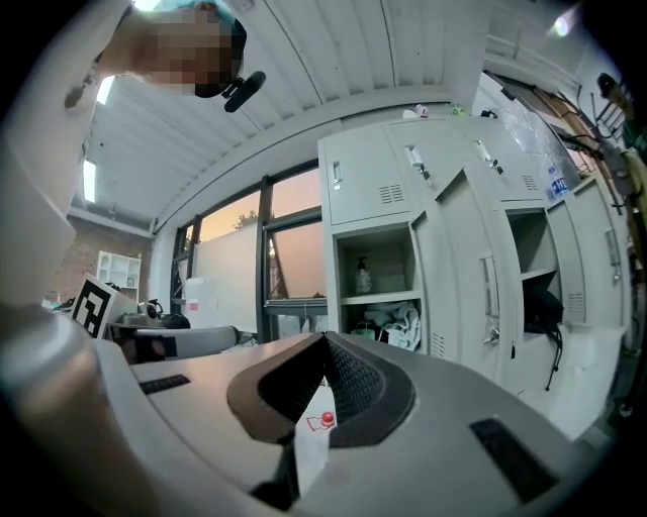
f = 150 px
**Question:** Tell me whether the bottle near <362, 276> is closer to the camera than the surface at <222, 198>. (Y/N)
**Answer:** Y.

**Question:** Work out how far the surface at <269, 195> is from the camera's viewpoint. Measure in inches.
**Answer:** 66.6 in.

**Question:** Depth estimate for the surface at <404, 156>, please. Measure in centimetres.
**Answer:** 44.5 cm.

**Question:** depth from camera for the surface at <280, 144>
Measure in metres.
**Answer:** 1.340 m.

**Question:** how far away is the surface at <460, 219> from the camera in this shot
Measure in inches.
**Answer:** 8.6 in.

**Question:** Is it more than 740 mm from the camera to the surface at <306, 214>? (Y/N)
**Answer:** Y.

